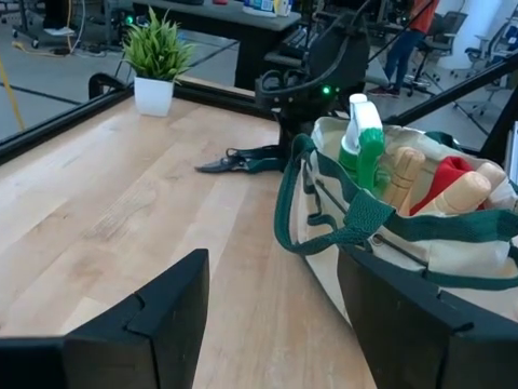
The wooden handle at (460, 199) is positioned to the gripper's right.
Only counting the approach direction, the wooden handle at (460, 199) is forward of the fingertip plane by four inches.
